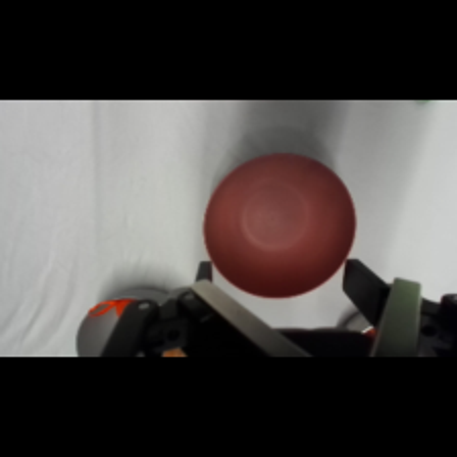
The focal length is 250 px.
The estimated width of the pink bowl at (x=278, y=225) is 17.5 centimeters.
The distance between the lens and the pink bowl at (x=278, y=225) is 33.9 centimeters.
